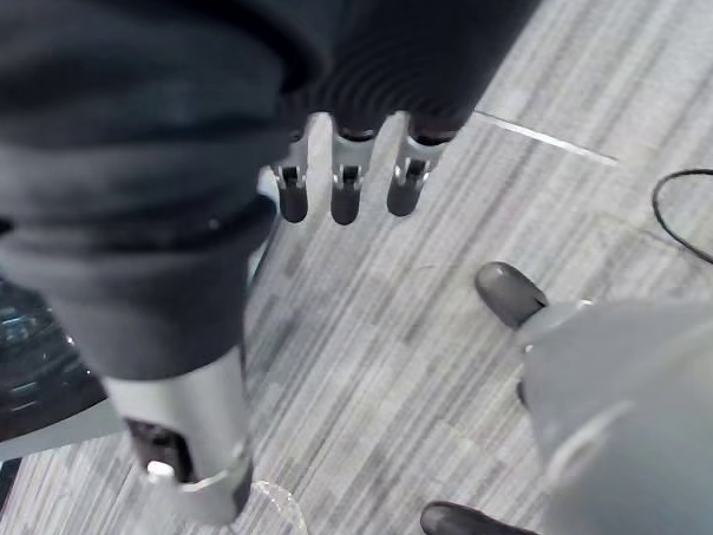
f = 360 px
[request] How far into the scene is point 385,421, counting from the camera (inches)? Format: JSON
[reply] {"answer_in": 24.8}
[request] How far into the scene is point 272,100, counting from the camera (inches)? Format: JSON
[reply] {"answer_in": 2.0}
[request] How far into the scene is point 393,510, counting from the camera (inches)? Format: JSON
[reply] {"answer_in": 23.8}
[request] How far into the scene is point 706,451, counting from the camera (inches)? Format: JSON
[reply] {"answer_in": 6.6}
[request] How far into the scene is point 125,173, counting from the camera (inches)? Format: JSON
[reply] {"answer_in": 1.7}
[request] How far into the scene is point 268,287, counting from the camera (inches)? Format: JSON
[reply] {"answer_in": 30.6}
